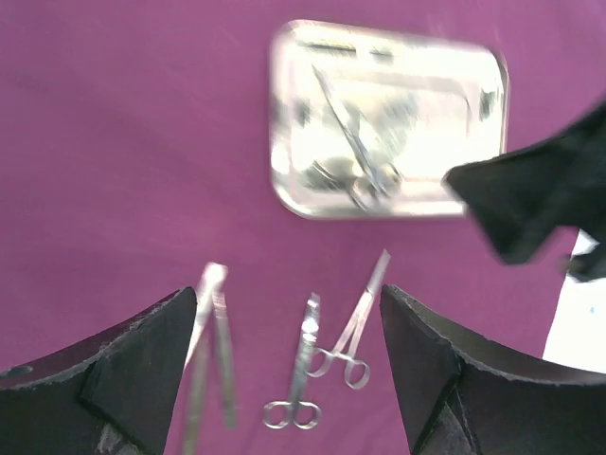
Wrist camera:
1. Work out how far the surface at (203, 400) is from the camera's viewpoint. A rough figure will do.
32 cm
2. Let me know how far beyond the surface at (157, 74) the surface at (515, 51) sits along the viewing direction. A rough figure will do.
11 cm
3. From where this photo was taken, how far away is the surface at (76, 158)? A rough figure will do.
27 cm
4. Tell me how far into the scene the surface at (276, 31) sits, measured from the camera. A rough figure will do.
30 cm
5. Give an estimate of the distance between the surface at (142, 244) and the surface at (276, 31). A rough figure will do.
20 cm
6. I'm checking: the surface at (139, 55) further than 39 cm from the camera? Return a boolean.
false
